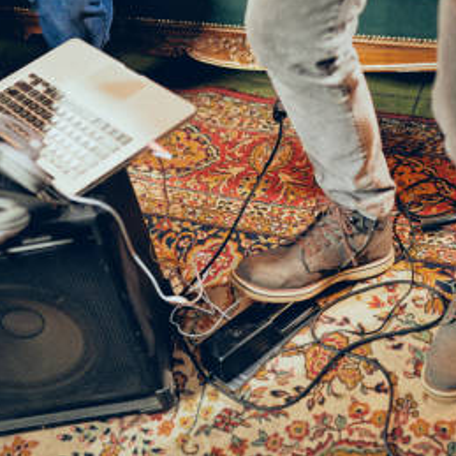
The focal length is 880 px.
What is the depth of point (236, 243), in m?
1.655
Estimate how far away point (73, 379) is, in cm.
134.9
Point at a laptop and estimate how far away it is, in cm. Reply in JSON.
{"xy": [80, 113], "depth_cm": 125.8}
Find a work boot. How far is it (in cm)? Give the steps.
Location: (319, 257)
Edge pixels: (236, 286), (391, 231)
Size in the image = sqrt((391 - 236)^2 + (286 - 231)^2) = 164 px
Actual size ≈ 27.8 cm
Distance = focal length * actual size / size in the image = 880 * 27.8 / 164 = 149.2 cm
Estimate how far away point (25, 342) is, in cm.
128.9
